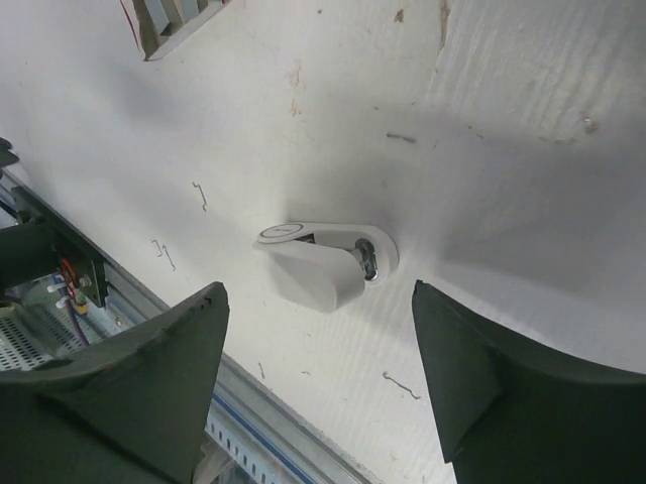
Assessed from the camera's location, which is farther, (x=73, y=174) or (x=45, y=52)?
(x=73, y=174)

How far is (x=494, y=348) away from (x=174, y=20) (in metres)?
0.208

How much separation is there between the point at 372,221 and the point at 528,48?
0.275 feet

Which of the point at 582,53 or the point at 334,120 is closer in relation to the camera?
the point at 582,53

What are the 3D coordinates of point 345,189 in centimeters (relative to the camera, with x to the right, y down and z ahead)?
(0.9, -2.5, 17.5)

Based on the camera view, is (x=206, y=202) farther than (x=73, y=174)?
No

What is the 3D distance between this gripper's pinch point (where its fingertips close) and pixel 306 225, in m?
0.048

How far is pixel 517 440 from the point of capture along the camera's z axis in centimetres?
7.1

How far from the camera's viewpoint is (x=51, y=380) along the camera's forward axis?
0.056 meters

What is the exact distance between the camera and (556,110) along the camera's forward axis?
0.385 feet

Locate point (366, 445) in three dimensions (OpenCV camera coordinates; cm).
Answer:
(2.5, 11.6, 22.6)

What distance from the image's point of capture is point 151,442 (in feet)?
0.274

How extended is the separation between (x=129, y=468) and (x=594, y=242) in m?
0.139

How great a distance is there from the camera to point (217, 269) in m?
0.261

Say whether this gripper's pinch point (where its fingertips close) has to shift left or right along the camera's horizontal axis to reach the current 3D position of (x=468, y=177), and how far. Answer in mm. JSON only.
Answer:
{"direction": "right", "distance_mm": 53}

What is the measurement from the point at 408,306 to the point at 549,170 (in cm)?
8.0

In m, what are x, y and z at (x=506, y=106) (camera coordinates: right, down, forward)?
(0.058, -0.044, 0.125)

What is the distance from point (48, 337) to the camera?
0.700 m

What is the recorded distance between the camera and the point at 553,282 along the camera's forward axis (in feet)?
0.439

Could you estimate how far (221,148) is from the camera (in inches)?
8.57

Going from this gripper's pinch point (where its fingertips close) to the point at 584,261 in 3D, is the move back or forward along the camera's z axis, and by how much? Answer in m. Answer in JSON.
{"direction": "back", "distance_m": 0.023}

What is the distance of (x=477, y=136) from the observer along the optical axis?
13.4cm

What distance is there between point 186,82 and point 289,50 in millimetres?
78

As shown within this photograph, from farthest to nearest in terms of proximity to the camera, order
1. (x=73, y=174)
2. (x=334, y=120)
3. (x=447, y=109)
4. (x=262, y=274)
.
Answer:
1. (x=73, y=174)
2. (x=262, y=274)
3. (x=334, y=120)
4. (x=447, y=109)

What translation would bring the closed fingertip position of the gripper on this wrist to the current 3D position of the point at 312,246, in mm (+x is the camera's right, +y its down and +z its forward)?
(-3, -17, 11)

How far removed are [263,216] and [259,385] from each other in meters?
0.134

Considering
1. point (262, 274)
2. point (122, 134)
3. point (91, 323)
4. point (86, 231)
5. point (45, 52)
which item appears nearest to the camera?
point (262, 274)
